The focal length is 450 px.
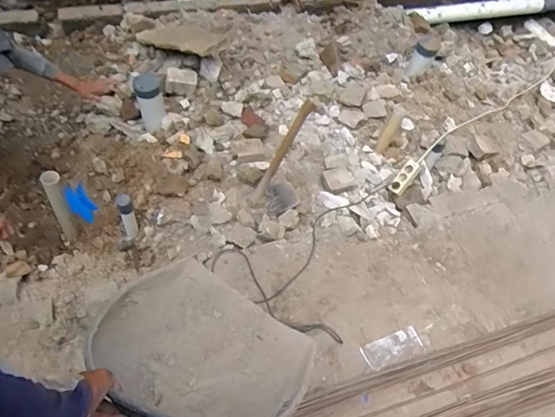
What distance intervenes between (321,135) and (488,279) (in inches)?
39.62

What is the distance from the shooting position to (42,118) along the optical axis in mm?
2271

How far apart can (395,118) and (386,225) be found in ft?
1.884

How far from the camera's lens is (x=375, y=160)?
6.915 ft

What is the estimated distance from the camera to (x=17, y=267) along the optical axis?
1.684 m

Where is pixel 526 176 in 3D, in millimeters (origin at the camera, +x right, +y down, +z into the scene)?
(1179, -152, 2124)

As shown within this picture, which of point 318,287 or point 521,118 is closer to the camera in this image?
point 318,287

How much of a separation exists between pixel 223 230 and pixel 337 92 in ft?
3.585

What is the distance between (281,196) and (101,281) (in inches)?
31.39

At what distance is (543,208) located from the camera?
198.8 centimetres

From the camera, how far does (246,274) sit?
1646 millimetres

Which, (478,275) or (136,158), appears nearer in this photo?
(478,275)

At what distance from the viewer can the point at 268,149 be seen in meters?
2.184

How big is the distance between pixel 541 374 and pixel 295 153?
1328mm

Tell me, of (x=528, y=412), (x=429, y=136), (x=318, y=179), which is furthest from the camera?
(x=429, y=136)

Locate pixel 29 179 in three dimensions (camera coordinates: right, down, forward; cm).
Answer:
(-108.1, -12.5, 195.3)

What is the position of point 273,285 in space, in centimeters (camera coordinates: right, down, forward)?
(-1.5, 27.7, 162.0)

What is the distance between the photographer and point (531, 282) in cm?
172.1

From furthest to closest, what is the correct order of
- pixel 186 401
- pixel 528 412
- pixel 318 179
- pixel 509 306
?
1. pixel 318 179
2. pixel 509 306
3. pixel 528 412
4. pixel 186 401

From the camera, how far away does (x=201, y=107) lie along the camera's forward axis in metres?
2.386

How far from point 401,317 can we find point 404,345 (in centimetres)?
10.1

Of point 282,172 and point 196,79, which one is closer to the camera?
point 282,172

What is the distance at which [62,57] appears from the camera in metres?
2.475
